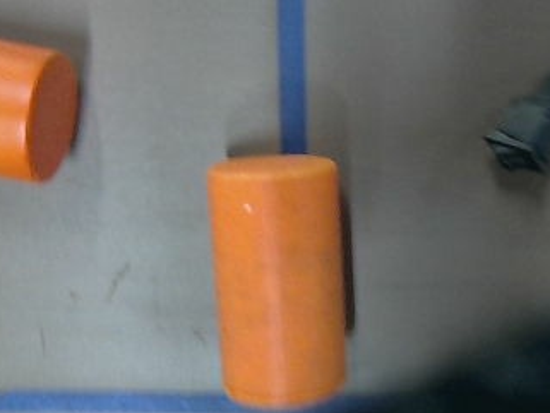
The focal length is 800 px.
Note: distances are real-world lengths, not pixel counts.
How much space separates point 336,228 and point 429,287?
0.047 m

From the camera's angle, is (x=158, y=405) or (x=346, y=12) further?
(x=158, y=405)

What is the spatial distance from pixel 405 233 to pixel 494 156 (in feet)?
0.135

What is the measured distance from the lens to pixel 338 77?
273 mm

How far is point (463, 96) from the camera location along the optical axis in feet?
0.886

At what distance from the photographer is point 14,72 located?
0.257m

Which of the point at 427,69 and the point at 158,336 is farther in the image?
the point at 158,336

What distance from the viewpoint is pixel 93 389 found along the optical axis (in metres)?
0.312

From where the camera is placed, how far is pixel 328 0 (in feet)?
0.880

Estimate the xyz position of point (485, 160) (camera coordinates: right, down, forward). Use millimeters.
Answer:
(73, -16, 274)

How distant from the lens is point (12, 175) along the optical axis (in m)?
0.269

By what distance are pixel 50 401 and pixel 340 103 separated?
15.6cm

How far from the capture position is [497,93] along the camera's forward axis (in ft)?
0.881

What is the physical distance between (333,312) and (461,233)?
5.4 centimetres

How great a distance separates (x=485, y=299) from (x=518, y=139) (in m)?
0.063

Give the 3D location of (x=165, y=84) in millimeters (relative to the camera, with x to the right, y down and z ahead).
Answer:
(-37, -41, 280)

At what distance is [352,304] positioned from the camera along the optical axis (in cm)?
29.2

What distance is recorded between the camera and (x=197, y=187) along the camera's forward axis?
0.288 metres

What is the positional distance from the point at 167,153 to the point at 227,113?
0.083ft

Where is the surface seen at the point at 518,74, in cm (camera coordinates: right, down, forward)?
(8.3, -4.5, 26.7)
